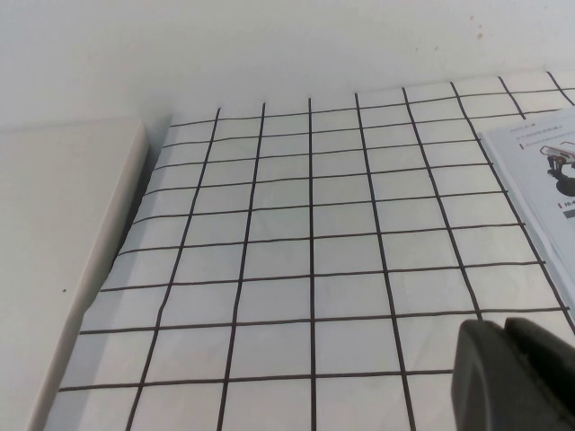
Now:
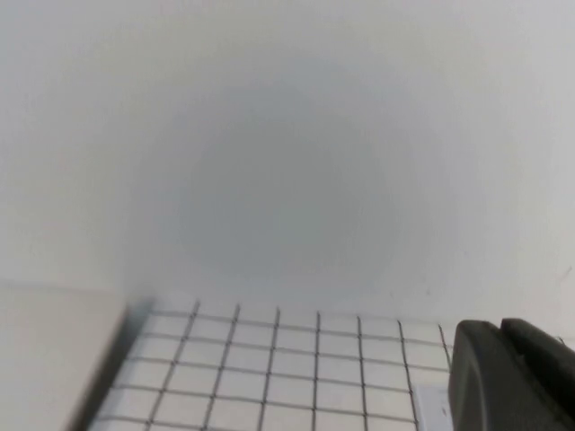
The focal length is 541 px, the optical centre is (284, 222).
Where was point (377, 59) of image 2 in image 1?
out of view
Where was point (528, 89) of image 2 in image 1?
out of view
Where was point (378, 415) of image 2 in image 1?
[442, 166]
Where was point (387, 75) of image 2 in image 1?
out of view
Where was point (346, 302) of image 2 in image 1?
[385, 68]
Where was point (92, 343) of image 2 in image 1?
[111, 158]
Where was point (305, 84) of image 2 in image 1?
out of view
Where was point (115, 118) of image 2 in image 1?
out of view
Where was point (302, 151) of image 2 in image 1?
out of view
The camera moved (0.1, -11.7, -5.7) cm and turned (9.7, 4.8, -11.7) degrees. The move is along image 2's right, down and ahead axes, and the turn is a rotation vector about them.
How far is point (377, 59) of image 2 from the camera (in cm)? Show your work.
Match in image 1: out of view, so can't triangulate
Estimated depth ≈ 43.0 cm
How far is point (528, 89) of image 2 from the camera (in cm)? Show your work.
Match in image 1: out of view, so can't triangulate
Estimated depth ≈ 44.0 cm
